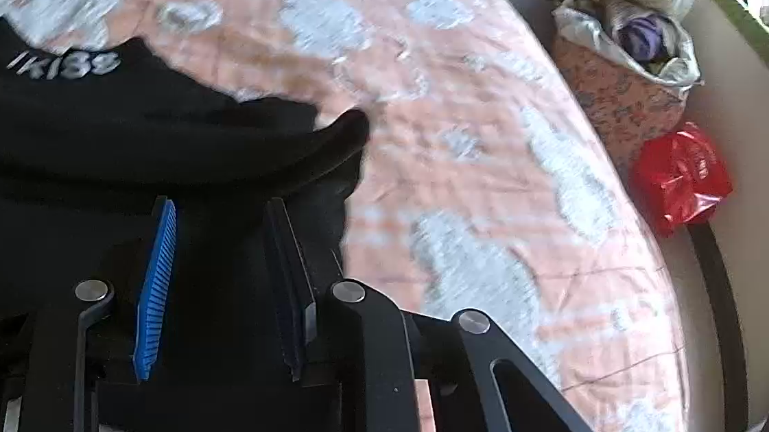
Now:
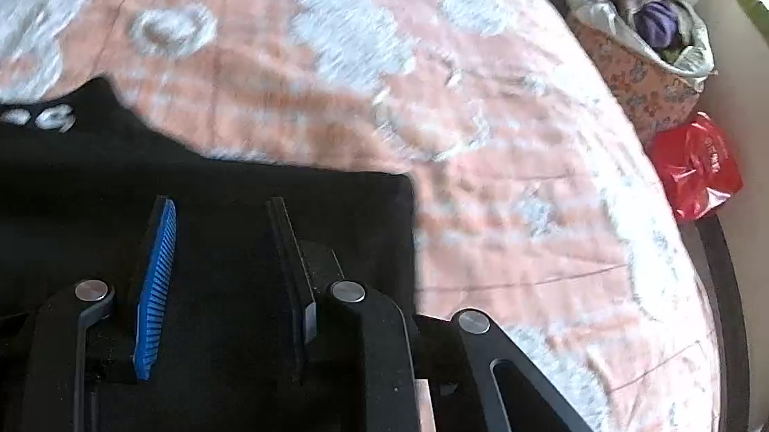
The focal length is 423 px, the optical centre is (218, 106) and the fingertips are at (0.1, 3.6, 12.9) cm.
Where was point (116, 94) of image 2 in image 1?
[147, 49]
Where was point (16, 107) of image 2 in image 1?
[78, 52]
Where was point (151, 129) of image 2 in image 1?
[172, 69]
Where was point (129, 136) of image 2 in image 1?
[156, 73]
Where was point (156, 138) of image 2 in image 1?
[175, 75]
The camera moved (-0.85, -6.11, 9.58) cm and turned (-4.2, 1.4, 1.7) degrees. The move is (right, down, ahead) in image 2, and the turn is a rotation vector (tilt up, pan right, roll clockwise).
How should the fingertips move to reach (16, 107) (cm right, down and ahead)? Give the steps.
Match in image 1: (78, 52)
Lens distortion: large, but it mostly cancels out here
With the camera's turn undone = (78, 52) rotated by (4.2, -1.4, -1.7) degrees = (63, 24)
Shift in y = 24 − 107 = -83 px
Pixels from centre = 24 − 106 = -82 px
Depth = (focal length × move down − pixels from centre × move ahead) ÷ shift = (423 × (-6.11) − (-82) × 9.58) ÷ (-83) = (-2584.53 − (-785.56)) ÷ (-83) = -1798.97 ÷ (-83) = 21.7 cm
Right of the camera ≈ -11.3 cm
Down from the camera ≈ 0.0 cm
Offset = (right, down, depth) − fingertips = (-11.3, 0.0, 21.7) − (0.1, 3.6, 12.9) = (-11.4, -3.6, 8.8) cm
Would the fingertips close on that exact spot? no
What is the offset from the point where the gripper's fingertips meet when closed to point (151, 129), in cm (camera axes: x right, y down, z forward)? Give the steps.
Match in image 1: (172, 69)
Lens distortion: small
With the camera's turn undone = (172, 69) rotated by (4.2, -1.4, -1.7) degrees = (159, 39)
Shift in y = 39 − 129 = -90 px
Pixels from centre = 39 − 106 = -67 px
Depth = (focal length × move down − pixels from centre × move ahead) ÷ shift = (423 × (-6.11) − (-67) × 9.58) ÷ (-90) = (-2584.53 − (-641.86)) ÷ (-90) = -1942.67 ÷ (-90) = 21.6 cm
Right of the camera = (x − centre x) × depth ÷ focal length = (151 − 218) × 21.6 ÷ 423 = -3.4 cm
Down from the camera = (y − centre y) × depth ÷ focal length = (129 − 106) × 21.6 ÷ 423 = 1.2 cm
Offset = (right, down, depth) − fingertips = (-3.4, 1.2, 21.6) − (0.1, 3.6, 12.9) = (-3.5, -2.4, 8.7) cm
Would the fingertips close on that exact spot? no
